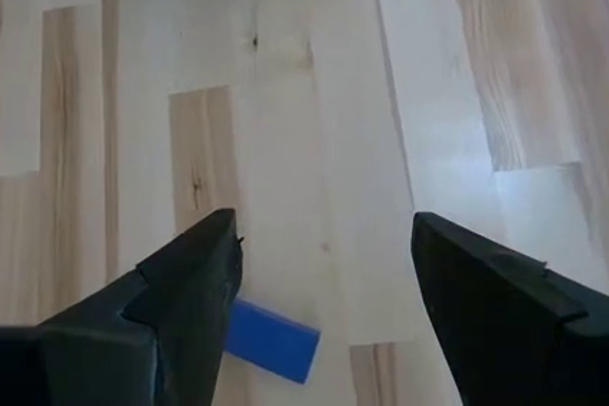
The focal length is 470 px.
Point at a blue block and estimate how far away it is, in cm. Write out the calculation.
Location: (271, 341)
Edge pixels: (260, 366), (280, 316)
Span in pixels = √((280 - 260)² + (366 - 316)²) = 54 px
Physical span ≈ 2.5 cm
Distance from the camera = focal length × physical span / span in pixels = 470 × 2.5 / 54 = 21.8 cm
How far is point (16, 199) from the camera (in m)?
0.29
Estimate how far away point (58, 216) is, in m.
0.28
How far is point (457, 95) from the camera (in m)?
0.26
